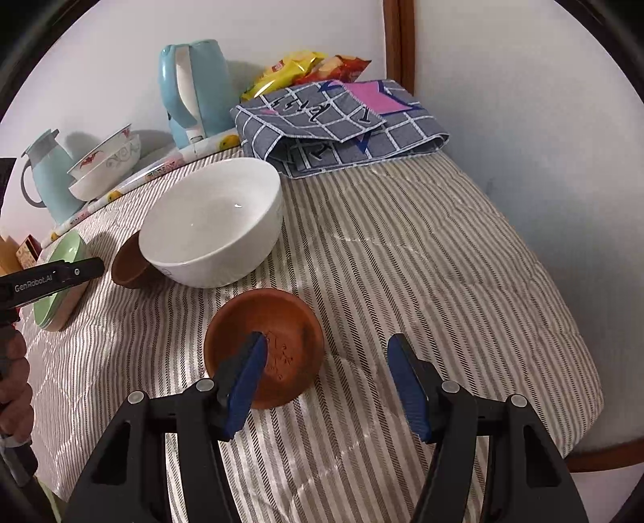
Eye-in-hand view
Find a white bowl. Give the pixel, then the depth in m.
(213, 225), 0.204 m
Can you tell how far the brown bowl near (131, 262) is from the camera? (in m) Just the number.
0.197
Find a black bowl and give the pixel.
no black bowl in this image
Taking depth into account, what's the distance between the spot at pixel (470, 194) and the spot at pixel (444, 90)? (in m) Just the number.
0.304
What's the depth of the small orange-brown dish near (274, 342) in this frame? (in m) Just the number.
0.150
